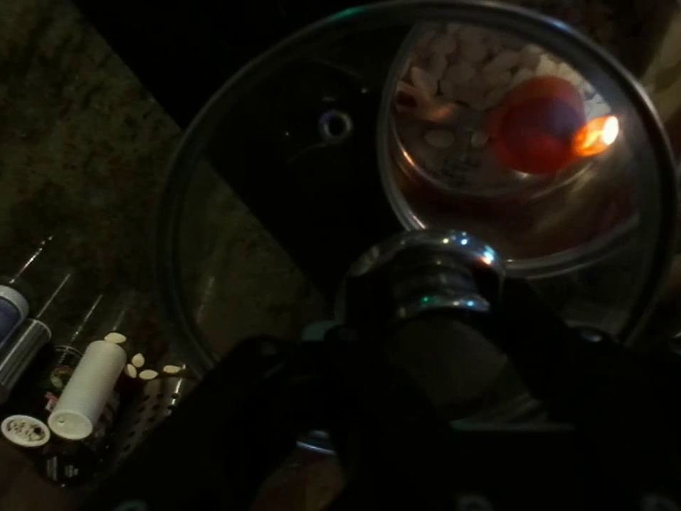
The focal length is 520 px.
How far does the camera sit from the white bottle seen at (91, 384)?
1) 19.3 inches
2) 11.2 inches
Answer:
1)
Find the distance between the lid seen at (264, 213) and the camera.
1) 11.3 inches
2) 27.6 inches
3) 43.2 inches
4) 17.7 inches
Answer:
4)
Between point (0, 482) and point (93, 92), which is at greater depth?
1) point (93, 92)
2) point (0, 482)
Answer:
2)
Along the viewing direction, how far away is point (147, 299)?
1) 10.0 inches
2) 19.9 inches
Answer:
2)
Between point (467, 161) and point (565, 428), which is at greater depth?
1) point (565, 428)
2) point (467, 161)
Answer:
2)
